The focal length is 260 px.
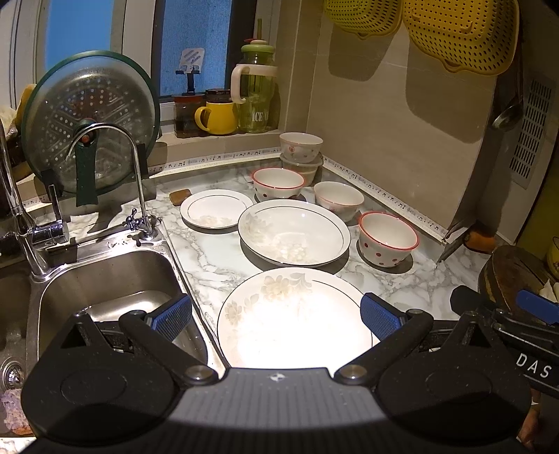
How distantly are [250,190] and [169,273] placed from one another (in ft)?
0.979

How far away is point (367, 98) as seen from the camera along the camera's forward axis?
0.529 m

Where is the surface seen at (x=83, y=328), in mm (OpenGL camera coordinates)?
(-69, -34, -70)

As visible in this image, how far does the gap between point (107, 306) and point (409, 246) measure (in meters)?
0.635

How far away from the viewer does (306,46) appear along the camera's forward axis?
0.575m

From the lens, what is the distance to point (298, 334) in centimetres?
32.9

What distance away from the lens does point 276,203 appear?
54.4cm

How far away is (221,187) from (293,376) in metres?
0.629

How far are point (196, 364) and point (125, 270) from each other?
0.503 metres

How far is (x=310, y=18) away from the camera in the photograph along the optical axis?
524mm

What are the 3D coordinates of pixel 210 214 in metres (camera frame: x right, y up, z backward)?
(-0.143, 0.042, -0.547)

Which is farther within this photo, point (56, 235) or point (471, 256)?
point (471, 256)

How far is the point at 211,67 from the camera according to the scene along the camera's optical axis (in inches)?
23.46

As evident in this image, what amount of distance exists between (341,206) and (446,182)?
225 millimetres

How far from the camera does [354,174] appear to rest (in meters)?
0.639

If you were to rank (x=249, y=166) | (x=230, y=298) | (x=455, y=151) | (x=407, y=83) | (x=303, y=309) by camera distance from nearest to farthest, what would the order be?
1. (x=230, y=298)
2. (x=303, y=309)
3. (x=455, y=151)
4. (x=407, y=83)
5. (x=249, y=166)

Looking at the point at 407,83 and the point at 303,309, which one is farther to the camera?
the point at 407,83

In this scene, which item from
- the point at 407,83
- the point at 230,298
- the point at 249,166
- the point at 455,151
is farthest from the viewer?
the point at 249,166

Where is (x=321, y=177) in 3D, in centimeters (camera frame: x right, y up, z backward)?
(12.4, 16.0, -72.0)

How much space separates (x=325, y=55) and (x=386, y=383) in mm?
752

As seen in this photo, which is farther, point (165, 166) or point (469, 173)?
point (165, 166)

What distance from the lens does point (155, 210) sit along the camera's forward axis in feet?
1.778

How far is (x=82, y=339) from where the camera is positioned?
0.235ft
